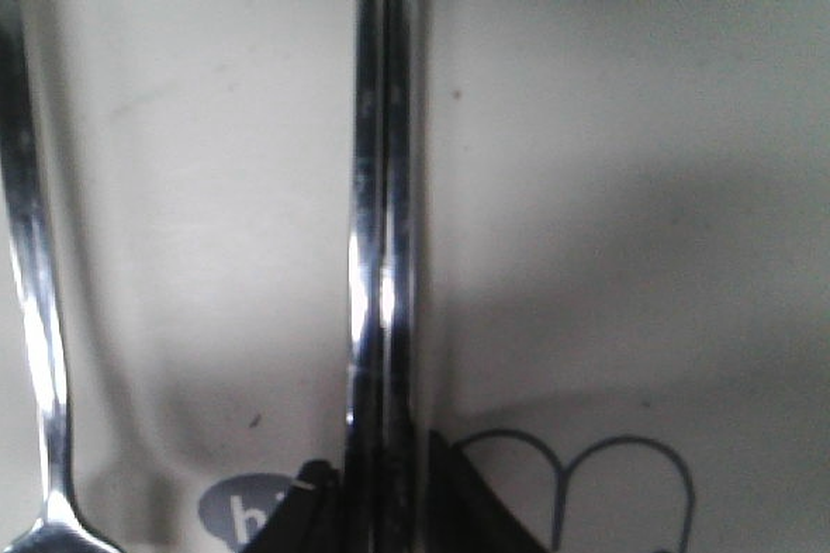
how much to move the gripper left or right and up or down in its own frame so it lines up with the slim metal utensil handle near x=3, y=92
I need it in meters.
0.062 meters left, then 0.066 meters up

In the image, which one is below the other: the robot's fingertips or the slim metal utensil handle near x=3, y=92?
the robot's fingertips

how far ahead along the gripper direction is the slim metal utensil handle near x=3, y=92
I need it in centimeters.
1.7 centimeters

